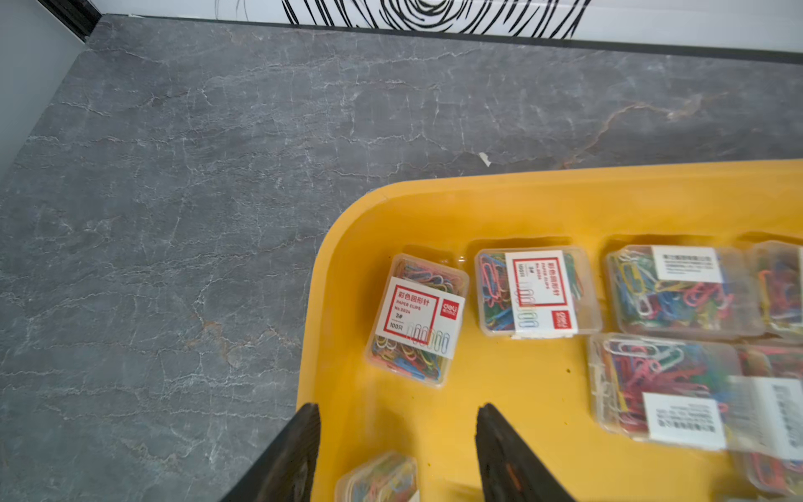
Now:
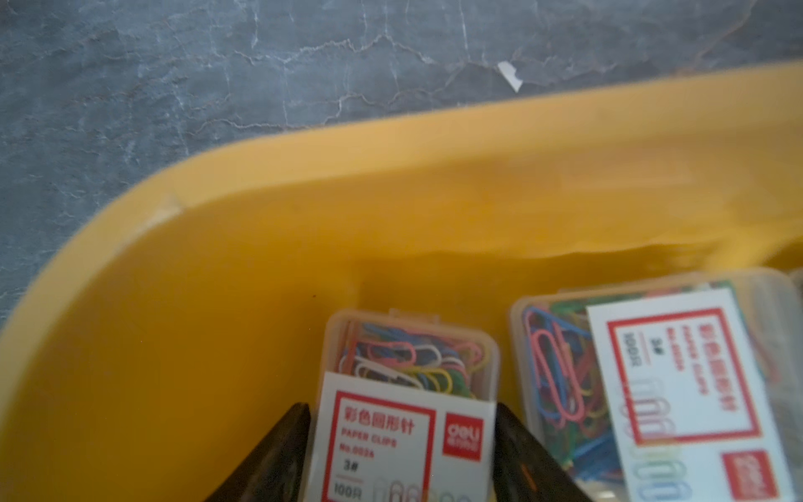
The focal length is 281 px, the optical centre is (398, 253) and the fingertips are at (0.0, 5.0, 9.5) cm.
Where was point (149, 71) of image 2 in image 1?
[291, 142]
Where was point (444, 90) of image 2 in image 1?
[451, 163]
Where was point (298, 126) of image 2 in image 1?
[375, 176]
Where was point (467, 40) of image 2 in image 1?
[464, 140]
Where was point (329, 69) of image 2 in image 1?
[392, 149]
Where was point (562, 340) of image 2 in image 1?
[494, 267]
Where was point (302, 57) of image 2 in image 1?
[378, 141]
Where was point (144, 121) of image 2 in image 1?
[287, 167]
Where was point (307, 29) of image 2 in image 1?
[380, 128]
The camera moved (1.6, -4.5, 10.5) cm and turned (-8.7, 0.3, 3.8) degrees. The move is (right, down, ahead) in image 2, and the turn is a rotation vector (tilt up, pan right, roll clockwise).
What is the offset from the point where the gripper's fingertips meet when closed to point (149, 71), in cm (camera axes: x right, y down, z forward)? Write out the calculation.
Match in image 1: (291, 142)
Lens distortion: small
Without the rotation = (291, 142) rotated by (8.7, -0.3, -3.8) degrees = (272, 97)
Disparity in x = 272 − 149 = 123 px
Pixels from centre = 272 − 398 = -126 px
Depth = (focal length × move right − pixels from centre × move ahead) / disparity = (281 × 1.6 − (-126) × 10.5) / 123 = (449.6 − (-1323)) / 123 = 1772.6 / 123 = 14.4 cm
Right of the camera ≈ -12.8 cm
Down from the camera ≈ -8.8 cm
From the fingertips = (right, down, depth) − fingertips = (-12.8, -8.8, 14.4) − (0.0, 5.0, 9.5) = (-12.8, -13.8, 4.9) cm
Between the fingers? no
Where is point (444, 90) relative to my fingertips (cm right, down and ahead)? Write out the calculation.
Match in image 1: (451, 163)
Lens distortion: small
Without the rotation = (451, 163) rotated by (8.7, -0.3, -3.8) degrees = (445, 110)
Disparity in y = 110 − 90 = 20 px
Pixels from centre = 110 − 253 = -143 px
Depth = (focal length × move down − pixels from centre × move ahead) / disparity = (281 × (-4.5) − (-143) × 10.5) / 20 = (-1264.5 − (-1501.5)) / 20 = 237 / 20 = 11.8 cm
Right of the camera ≈ 1.9 cm
Down from the camera ≈ -6.4 cm
From the fingertips = (right, down, depth) − fingertips = (1.9, -6.4, 11.8) − (0.0, 5.0, 9.5) = (1.9, -11.4, 2.3) cm
Between the fingers? no
